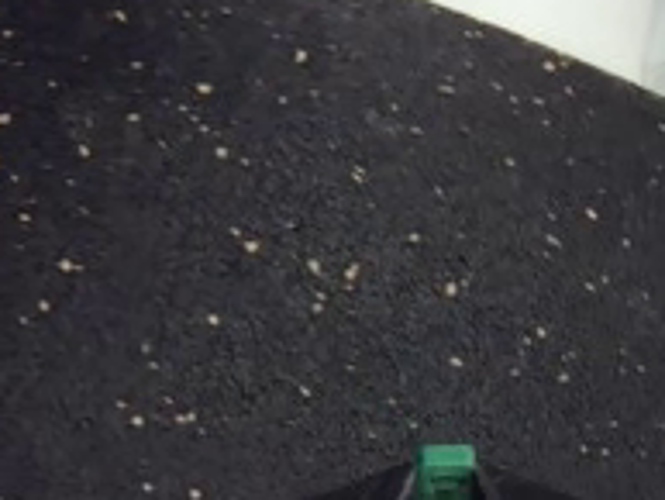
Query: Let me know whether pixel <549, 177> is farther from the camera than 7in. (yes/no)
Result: Yes.
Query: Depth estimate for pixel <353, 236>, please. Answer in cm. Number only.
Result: 38.6
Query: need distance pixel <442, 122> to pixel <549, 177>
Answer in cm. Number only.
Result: 6.5
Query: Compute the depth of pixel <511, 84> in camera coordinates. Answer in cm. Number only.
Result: 41.9
